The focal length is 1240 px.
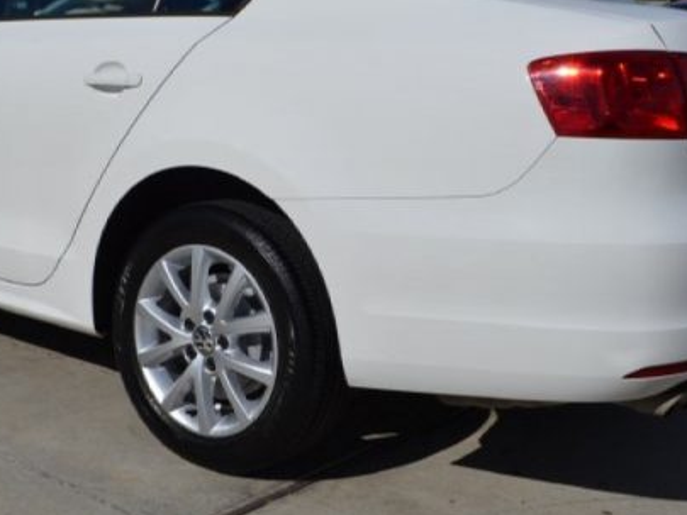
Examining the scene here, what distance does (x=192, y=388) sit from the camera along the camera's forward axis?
3.56m

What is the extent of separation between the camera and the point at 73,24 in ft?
12.5

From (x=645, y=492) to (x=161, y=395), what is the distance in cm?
142

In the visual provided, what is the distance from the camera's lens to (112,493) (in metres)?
3.41

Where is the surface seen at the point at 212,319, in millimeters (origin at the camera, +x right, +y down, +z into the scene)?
(-364, 172, 3463)

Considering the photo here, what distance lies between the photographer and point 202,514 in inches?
131

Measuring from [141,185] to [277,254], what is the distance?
1.81ft

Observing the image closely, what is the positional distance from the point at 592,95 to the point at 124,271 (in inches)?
58.5

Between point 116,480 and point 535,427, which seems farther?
point 535,427

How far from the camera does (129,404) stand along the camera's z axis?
413cm

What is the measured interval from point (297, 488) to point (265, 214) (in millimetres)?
794

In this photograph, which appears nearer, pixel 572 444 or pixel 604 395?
pixel 604 395

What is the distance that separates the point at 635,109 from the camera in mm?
2962

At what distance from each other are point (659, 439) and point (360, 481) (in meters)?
1.09

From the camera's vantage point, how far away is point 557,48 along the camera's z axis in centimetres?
297

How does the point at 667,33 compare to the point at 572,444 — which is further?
the point at 572,444

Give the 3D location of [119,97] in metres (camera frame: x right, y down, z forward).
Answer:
(-0.66, -0.47, 3.59)

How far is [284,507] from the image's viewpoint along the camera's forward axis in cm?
340

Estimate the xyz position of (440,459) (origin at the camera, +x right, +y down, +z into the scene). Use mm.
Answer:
(288, 610, 3835)

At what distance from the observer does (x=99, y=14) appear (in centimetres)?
379

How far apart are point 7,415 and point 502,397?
1676 millimetres
